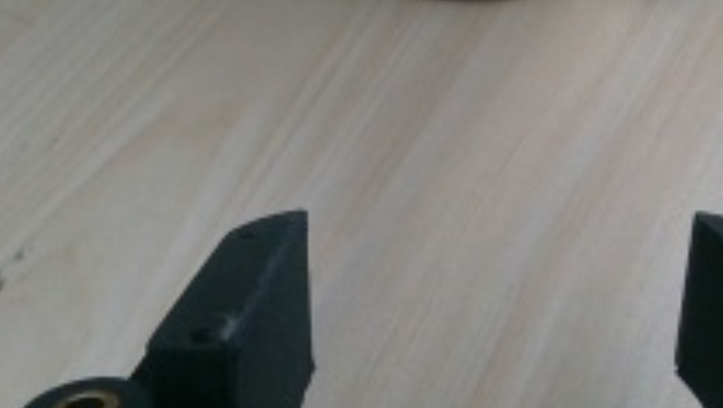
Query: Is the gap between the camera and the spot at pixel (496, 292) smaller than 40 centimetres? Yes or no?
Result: yes
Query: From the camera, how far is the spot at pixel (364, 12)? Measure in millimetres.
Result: 224 millimetres
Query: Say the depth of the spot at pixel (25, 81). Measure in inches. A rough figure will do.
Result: 9 inches
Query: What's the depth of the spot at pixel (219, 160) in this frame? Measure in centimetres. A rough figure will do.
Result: 20 centimetres
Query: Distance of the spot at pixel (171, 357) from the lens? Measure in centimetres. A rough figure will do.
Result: 7 centimetres
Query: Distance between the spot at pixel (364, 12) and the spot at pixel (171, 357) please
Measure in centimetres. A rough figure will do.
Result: 17 centimetres
